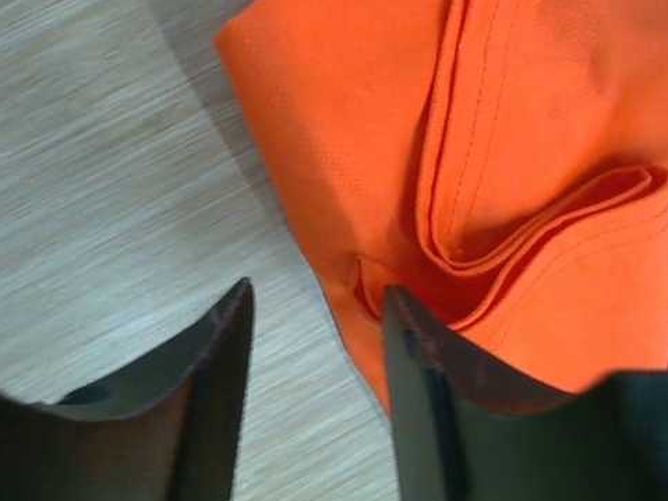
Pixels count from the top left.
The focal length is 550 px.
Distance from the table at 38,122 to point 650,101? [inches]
Around 7.5 inches.
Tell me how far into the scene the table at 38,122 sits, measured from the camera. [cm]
Around 15.8 centimeters.
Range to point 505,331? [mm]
Around 176 millimeters.
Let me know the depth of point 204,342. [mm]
Around 100 millimeters.
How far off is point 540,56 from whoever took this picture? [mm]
Around 157 millimeters.
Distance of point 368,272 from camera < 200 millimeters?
Yep.
